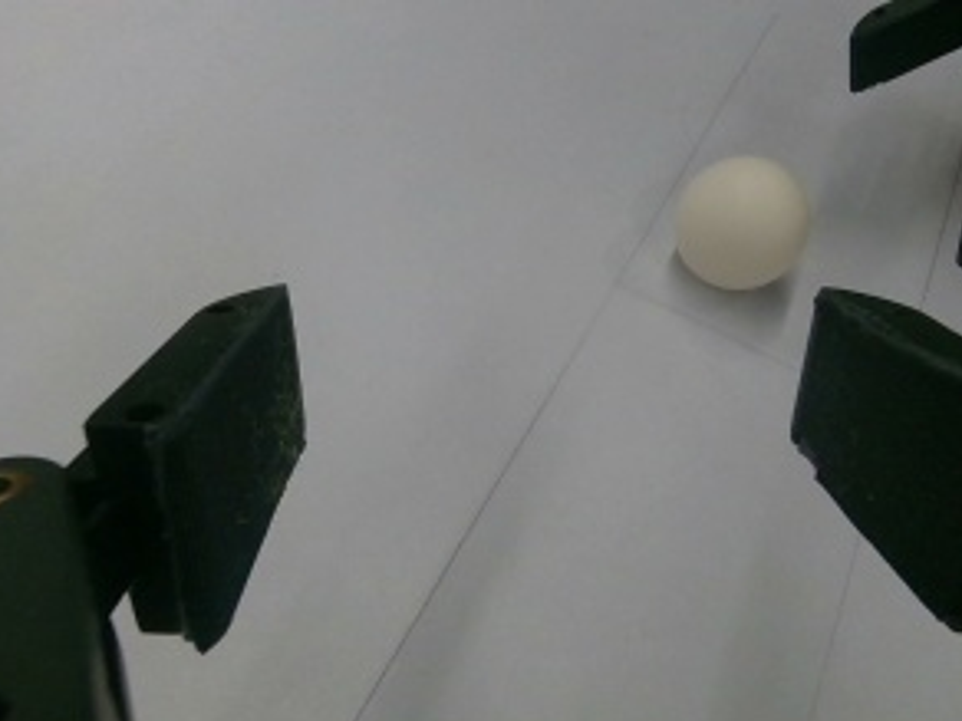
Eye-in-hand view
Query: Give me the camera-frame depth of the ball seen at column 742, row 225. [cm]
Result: I'd estimate 20.5 centimetres.
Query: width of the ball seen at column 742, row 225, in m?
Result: Roughly 0.039 metres.
